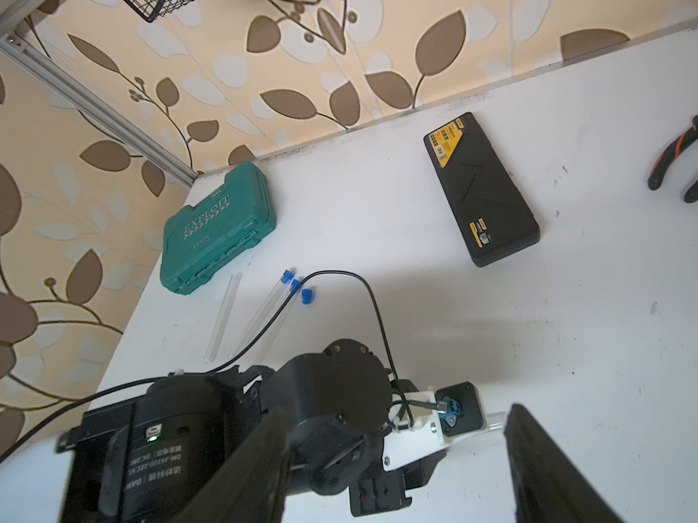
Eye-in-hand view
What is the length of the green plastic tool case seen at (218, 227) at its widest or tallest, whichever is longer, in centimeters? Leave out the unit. 26.2
